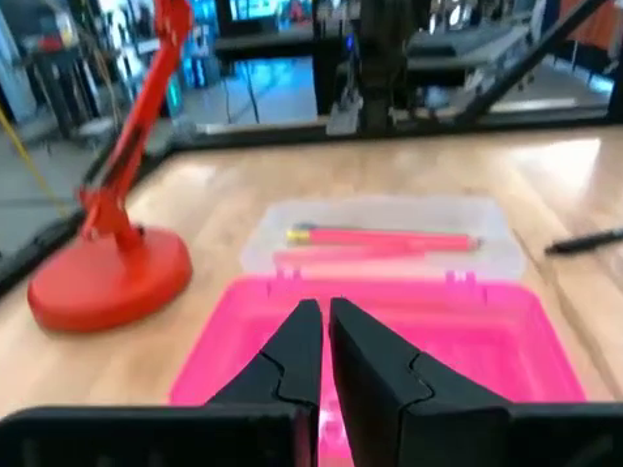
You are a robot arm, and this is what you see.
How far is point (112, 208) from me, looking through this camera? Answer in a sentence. It's about 371 mm away.
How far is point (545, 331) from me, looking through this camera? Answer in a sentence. It's about 268 mm away.
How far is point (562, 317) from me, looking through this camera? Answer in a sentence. It's about 311 mm away.
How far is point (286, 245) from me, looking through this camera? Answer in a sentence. It's about 435 mm away.
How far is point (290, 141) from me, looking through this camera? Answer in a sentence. It's about 732 mm away.
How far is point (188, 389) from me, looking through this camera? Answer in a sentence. It's about 260 mm away.
